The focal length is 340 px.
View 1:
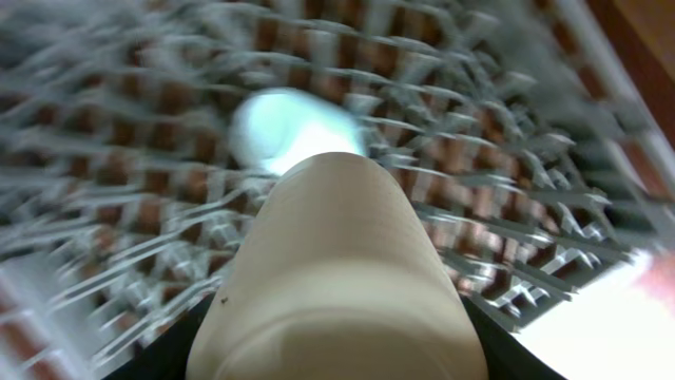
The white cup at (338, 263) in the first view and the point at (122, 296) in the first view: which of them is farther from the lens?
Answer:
the point at (122, 296) in the first view
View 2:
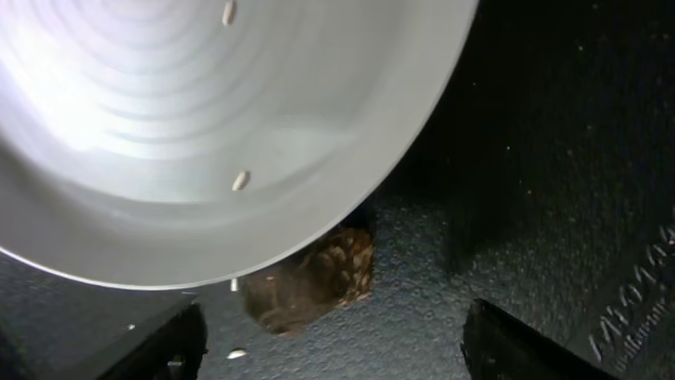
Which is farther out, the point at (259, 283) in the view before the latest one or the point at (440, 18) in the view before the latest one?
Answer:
the point at (440, 18) in the view before the latest one
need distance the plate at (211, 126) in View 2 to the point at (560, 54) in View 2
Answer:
104 millimeters
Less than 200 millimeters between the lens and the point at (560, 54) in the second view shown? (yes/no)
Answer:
yes
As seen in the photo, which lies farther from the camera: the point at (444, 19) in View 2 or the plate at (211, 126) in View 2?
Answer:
the plate at (211, 126) in View 2
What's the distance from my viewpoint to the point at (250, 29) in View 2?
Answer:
101 millimeters
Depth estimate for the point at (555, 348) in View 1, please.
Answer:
348 millimeters
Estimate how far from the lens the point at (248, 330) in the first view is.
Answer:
62 millimeters
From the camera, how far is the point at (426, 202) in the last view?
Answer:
106 millimeters
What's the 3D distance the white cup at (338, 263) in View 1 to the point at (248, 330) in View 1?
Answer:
20 millimeters
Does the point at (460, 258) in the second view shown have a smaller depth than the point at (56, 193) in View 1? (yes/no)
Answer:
yes
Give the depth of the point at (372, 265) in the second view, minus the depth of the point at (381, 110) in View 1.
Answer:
-212 millimeters
